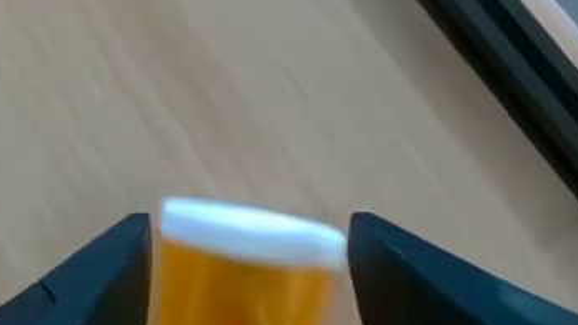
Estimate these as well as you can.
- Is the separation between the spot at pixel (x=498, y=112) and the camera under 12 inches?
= yep
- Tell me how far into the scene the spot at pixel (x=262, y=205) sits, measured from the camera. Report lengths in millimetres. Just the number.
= 197
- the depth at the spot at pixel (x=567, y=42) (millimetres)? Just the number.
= 203
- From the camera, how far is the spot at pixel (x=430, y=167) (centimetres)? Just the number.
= 20.8
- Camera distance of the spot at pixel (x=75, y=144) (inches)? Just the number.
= 7.3
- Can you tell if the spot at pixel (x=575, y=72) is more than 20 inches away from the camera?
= nope
